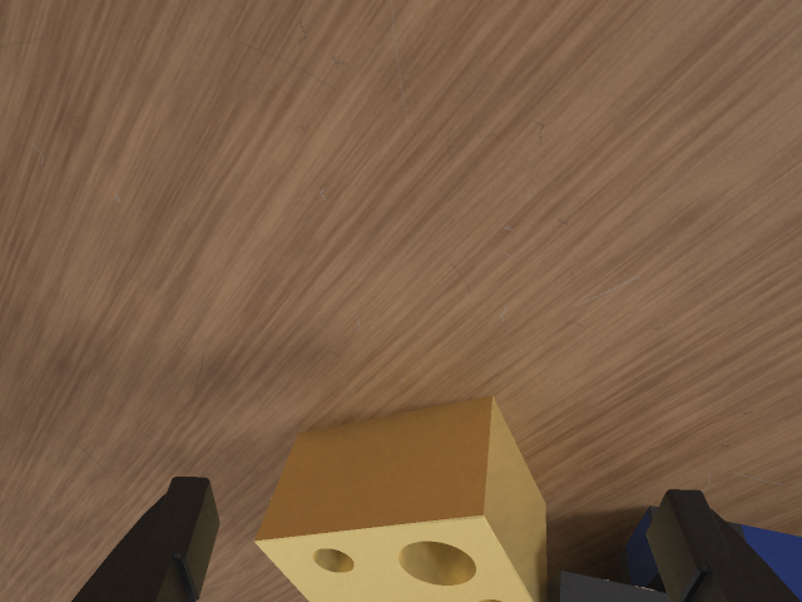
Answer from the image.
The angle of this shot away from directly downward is 38 degrees.
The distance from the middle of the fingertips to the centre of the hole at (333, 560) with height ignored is 8.8 centimetres.
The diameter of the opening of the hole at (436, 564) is 2.4 centimetres.
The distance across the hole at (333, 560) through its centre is 1.4 centimetres.
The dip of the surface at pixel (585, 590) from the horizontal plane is 75 degrees.
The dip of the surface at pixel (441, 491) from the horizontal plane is 90 degrees.
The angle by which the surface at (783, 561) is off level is 90 degrees.
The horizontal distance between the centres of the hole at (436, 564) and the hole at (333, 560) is 3.4 centimetres.
